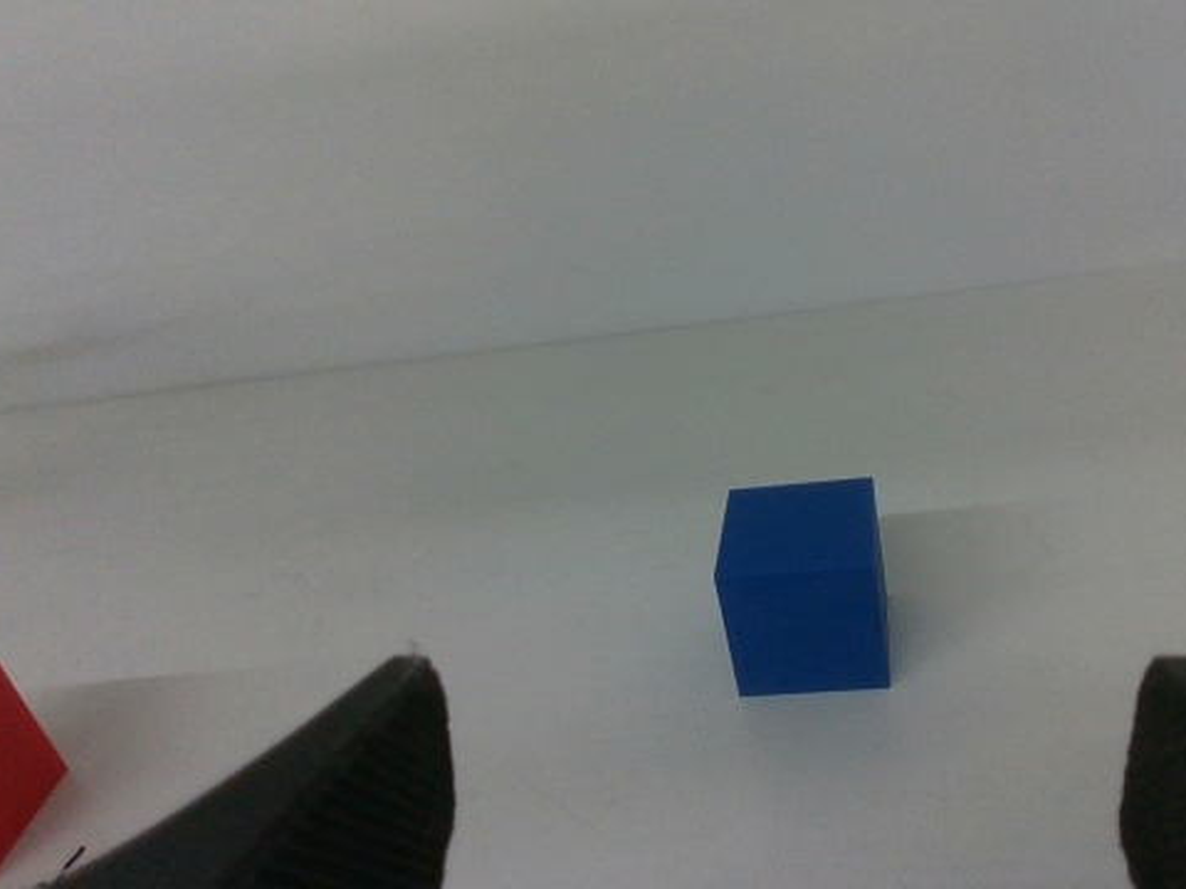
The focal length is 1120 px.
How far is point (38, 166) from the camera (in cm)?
63.4
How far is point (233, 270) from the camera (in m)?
0.660
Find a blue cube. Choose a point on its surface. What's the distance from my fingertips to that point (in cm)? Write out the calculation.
Where the fingertips would meet: pixel (791, 739), depth ≈ 11.9 cm
Blue cube: pixel (801, 586), depth ≈ 33.6 cm
Forward = object depth − fingertip depth = 33.6 − 11.9 = 21.7 cm
Right of the fingertips ≈ 1.5 cm
Down from the fingertips ≈ 1.2 cm
Total distance = √(forward² + right² + down²) = √(21.7² + 1.5² + 1.2²) = 21.8 cm
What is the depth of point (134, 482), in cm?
56.5
